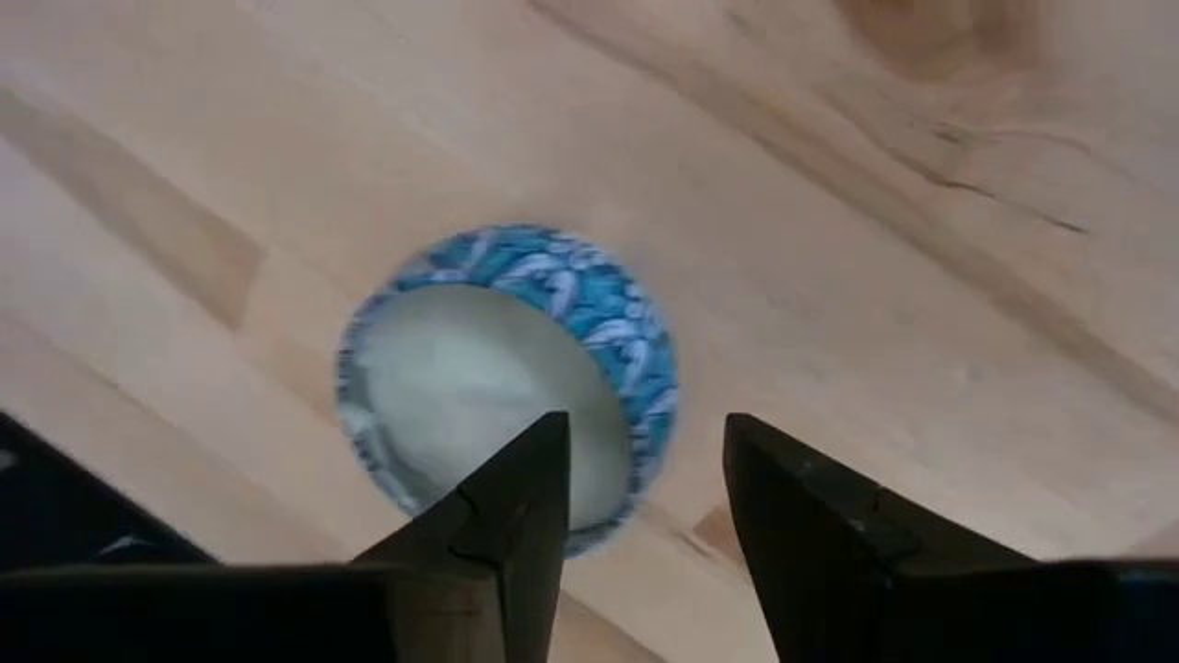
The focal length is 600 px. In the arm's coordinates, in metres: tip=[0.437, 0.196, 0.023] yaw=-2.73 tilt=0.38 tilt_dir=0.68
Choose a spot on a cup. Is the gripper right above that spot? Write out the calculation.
Cup: at (507, 383)
Going straight down, the gripper lands at: (657, 433)
Gap right in the image: about -0.024 m
Gap up in the image: about 0.013 m
Image right, in the arm's axes = (cos(yaw), sin(yaw)) = (cos(-2.73), sin(-2.73)) = (-0.916, -0.400)
Image up, in the arm's axes = (-sin(yaw), cos(yaw)) = (0.400, -0.916)
Move = gap right * image right + gap up * image up = -0.024 * (-0.916, -0.400) + 0.013 * (0.400, -0.916) = (0.027, -0.002) m
Target = tip + move = (0.437, 0.196) + (0.027, -0.002) = (0.464, 0.194) m
Distance to move = sqrt(0.027^2 + (-0.002)^2) = 0.027 m
Lined up (within 0.02 m)? 0.027 >= 0.02, so no
